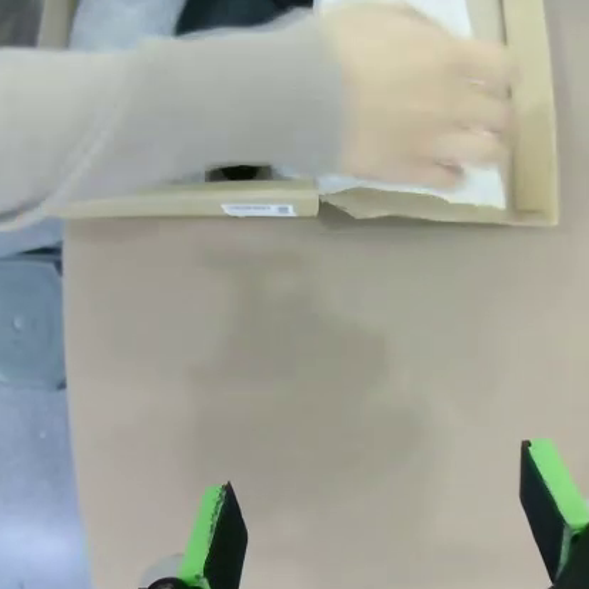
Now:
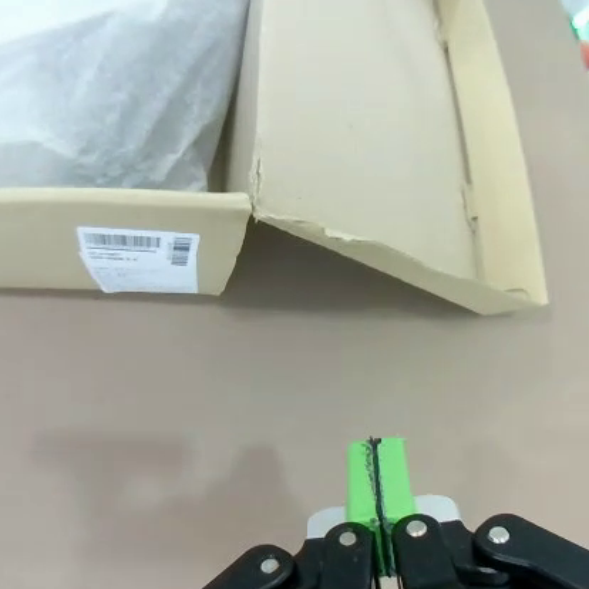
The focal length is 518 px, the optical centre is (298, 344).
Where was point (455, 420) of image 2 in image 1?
[482, 302]
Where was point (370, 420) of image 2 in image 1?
[418, 299]
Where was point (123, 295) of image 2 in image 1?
[250, 217]
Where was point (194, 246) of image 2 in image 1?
[290, 208]
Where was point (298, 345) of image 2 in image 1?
[370, 246]
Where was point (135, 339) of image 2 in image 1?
[261, 244]
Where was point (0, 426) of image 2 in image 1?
[174, 303]
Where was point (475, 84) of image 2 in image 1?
[523, 32]
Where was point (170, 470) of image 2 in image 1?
[283, 328]
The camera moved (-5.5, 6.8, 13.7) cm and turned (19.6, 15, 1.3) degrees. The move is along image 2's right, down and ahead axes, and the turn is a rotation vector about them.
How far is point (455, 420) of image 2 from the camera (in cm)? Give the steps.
In image 1: (482, 302)
Lens distortion: too large to triangulate
Depth ~ 32.0 cm
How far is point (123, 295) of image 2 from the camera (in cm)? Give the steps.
In image 1: (250, 217)
Lens distortion: too large to triangulate
Depth ~ 28.2 cm
